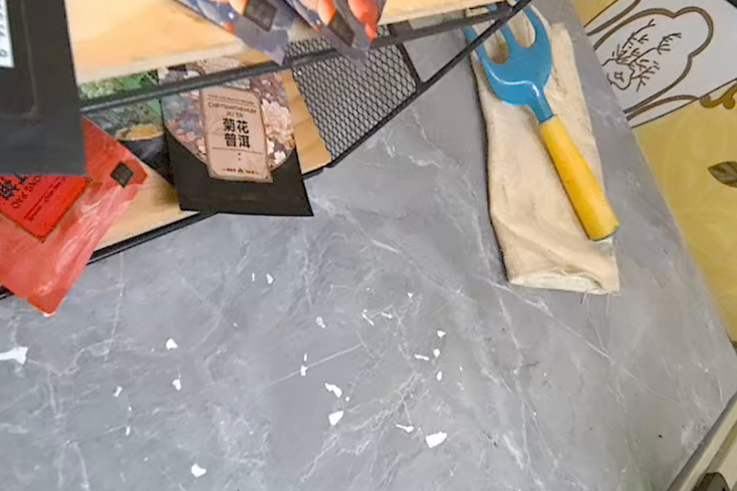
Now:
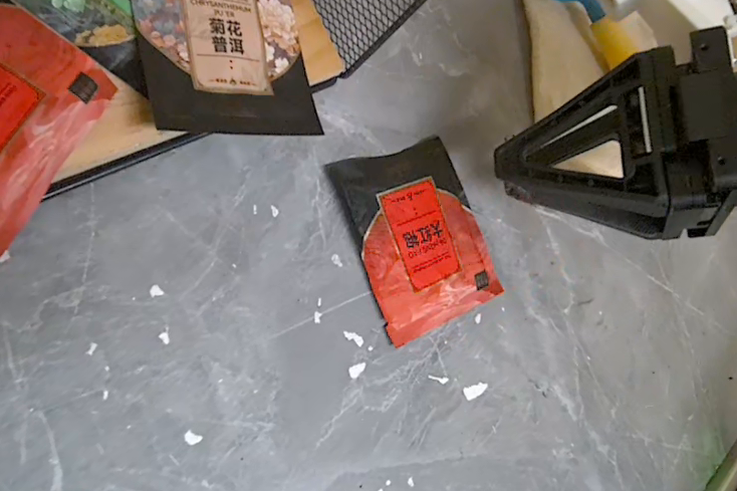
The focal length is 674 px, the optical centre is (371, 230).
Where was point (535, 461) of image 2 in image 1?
out of view
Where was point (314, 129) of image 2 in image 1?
[304, 210]
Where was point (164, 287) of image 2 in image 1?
[177, 341]
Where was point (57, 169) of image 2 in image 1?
[98, 240]
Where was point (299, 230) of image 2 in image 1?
[290, 295]
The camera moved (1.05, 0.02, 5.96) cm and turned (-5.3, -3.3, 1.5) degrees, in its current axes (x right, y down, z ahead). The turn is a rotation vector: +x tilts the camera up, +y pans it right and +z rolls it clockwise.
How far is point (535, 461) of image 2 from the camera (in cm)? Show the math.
In image 1: out of view, so can't triangulate
Depth by eye ≈ 35.9 cm
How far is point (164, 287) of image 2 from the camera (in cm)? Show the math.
In image 1: (177, 341)
Lens distortion: small
Without the rotation = (177, 341) rotated by (5.3, 3.3, -1.5) degrees = (222, 281)
Disparity in x = 222 − 164 = 58 px
Pixels from centre = 222 − 371 = -149 px
Depth = (focal length × move right − pixels from centre × move ahead) / disparity = (674 × 1.05 − (-149) × 5.96) / 58 = (707.7 − (-888.04)) / 58 = 1595.74 / 58 = 27.5 cm
